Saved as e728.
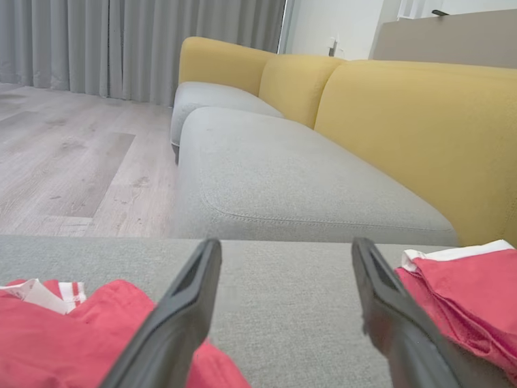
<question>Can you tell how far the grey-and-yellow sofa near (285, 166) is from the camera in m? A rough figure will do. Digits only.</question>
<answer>0.7</answer>
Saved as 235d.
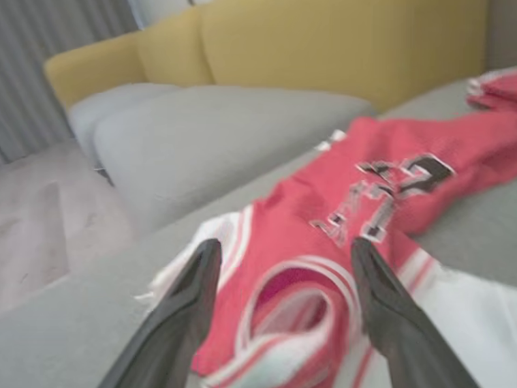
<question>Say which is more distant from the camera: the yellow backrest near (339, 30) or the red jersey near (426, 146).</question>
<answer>yellow backrest</answer>
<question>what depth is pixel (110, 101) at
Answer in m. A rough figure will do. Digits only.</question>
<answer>2.0</answer>
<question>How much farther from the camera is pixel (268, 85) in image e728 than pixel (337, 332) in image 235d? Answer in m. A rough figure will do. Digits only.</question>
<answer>2.3</answer>
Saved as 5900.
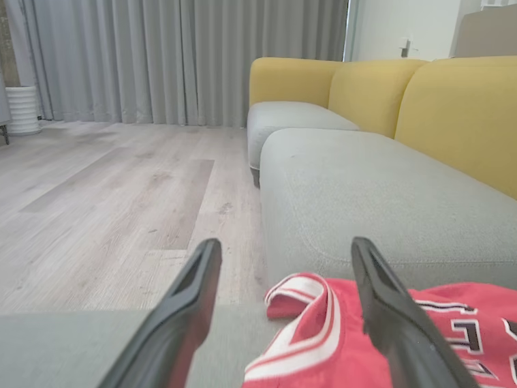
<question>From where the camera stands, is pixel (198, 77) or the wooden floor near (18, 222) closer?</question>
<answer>wooden floor near (18, 222)</answer>
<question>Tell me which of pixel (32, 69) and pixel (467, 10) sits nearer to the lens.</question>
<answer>pixel (467, 10)</answer>
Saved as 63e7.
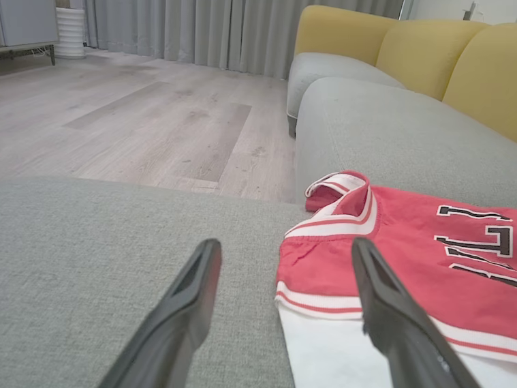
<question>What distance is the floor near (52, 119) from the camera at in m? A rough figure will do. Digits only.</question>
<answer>1.5</answer>
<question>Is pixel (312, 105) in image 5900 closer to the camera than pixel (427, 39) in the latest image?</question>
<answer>no</answer>
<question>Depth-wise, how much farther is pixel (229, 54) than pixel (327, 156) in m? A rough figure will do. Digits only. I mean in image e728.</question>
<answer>1.7</answer>
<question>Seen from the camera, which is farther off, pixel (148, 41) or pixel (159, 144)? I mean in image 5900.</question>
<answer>pixel (148, 41)</answer>
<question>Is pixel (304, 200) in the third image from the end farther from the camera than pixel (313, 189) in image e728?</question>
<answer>no</answer>
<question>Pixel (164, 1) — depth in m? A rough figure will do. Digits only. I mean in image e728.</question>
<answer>3.2</answer>
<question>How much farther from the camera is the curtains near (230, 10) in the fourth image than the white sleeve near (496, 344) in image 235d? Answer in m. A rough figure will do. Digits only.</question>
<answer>3.1</answer>
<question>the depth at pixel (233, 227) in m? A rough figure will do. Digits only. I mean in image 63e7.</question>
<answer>0.3</answer>
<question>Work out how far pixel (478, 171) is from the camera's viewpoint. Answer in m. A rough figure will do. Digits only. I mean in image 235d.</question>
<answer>0.3</answer>
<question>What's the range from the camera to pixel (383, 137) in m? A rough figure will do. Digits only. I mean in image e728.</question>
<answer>1.1</answer>
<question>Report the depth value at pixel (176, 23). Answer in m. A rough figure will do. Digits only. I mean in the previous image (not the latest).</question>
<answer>3.2</answer>
